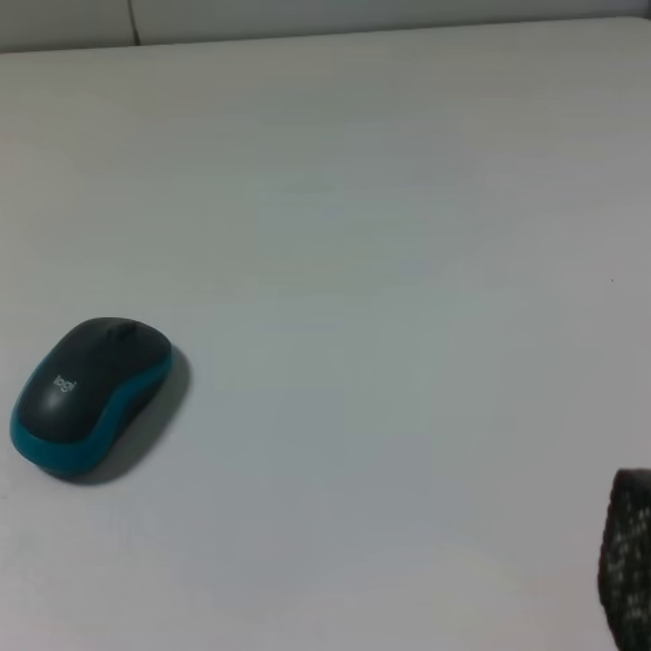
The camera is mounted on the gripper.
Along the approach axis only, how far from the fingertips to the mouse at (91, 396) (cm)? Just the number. 25.8
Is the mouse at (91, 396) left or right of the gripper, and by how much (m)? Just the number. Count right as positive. -0.083
